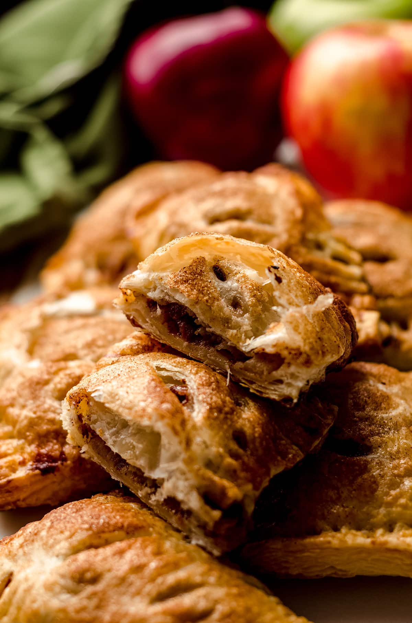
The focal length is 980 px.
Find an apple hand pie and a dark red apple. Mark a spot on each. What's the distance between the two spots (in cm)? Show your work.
Apple hand pie: at (189, 438), depth: about 23.8 cm
Dark red apple: at (209, 88), depth: about 42.3 cm
Offset in the image plane: about 12.7 cm
Depth offset = 42.3 - 23.8 = 18.5 cm
Straight-line distance = sqrt(offset in the image plane^2 + depth offset^2) = sqrt(12.7^2 + 18.5^2) = 22.4 cm
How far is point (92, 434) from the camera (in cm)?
25.4
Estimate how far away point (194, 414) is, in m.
0.24
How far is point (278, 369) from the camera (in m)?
0.24
